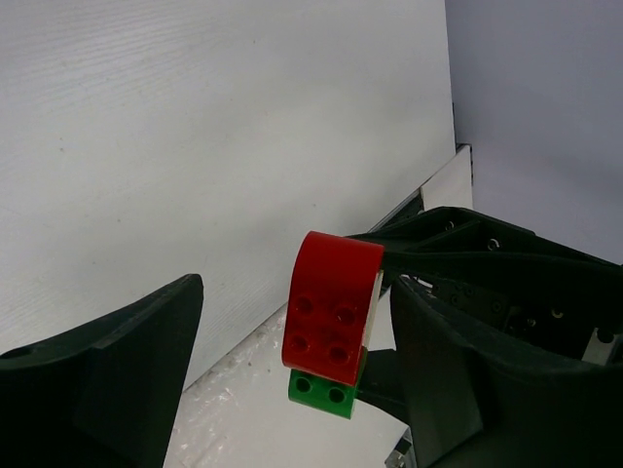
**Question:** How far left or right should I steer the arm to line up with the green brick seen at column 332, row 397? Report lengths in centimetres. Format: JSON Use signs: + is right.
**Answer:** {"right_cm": 1.7}

